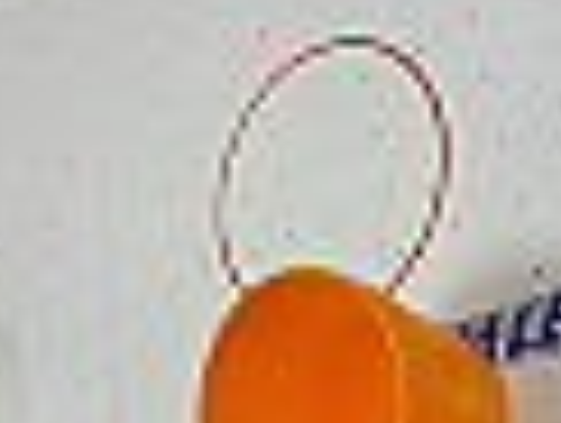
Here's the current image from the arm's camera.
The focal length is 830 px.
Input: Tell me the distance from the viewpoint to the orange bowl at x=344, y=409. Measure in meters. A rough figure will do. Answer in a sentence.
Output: The orange bowl at x=344, y=409 sits 0.28 meters from the camera.
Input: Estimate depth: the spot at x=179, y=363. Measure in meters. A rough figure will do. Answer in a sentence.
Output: Seen from the camera, the spot at x=179, y=363 lies at a depth of 0.39 meters.
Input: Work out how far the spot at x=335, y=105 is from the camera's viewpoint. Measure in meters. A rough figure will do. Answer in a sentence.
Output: The distance from the camera to the spot at x=335, y=105 comes out to 0.35 meters.
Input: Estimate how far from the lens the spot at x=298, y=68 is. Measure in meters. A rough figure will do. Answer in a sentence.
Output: Relative to the camera, the spot at x=298, y=68 sits at a depth of 0.37 meters.
